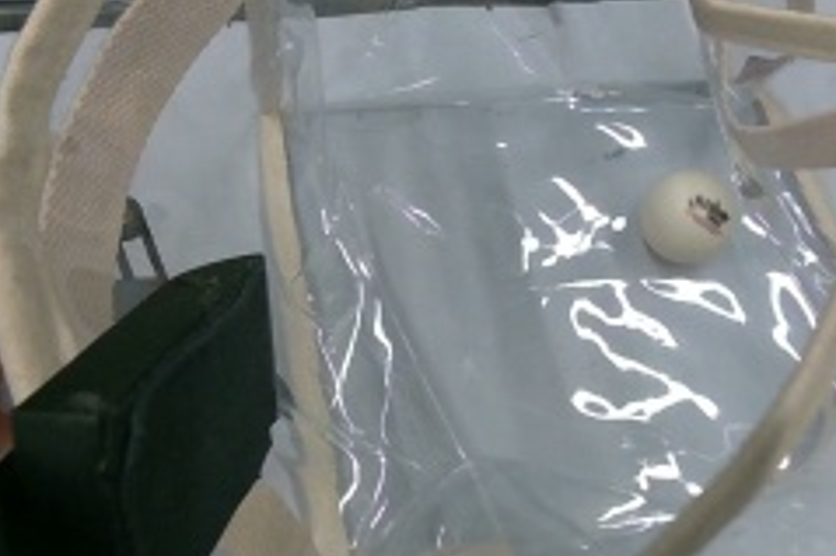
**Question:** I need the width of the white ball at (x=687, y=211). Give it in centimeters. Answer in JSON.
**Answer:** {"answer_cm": 4.4}

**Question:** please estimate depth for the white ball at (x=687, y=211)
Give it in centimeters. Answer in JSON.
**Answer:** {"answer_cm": 35.1}

